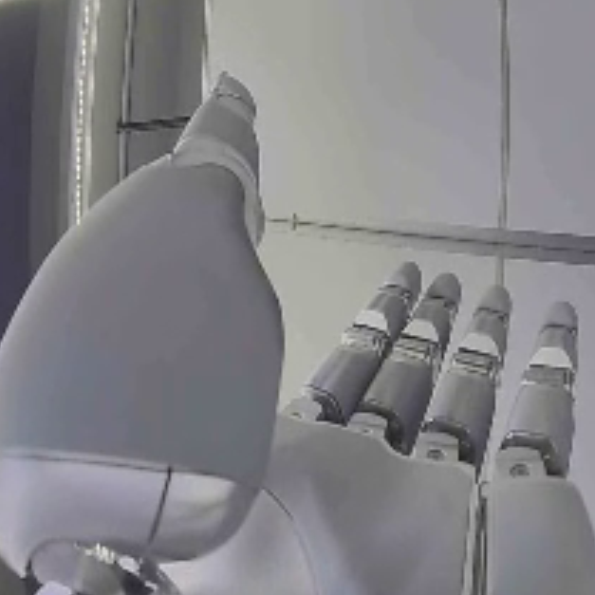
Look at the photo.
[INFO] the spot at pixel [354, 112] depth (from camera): 866 mm.
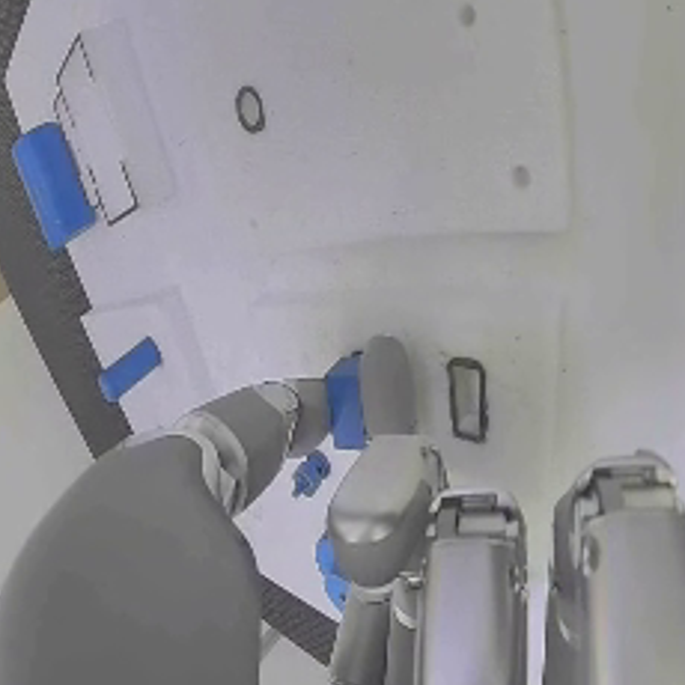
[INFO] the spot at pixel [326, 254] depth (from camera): 132 mm.
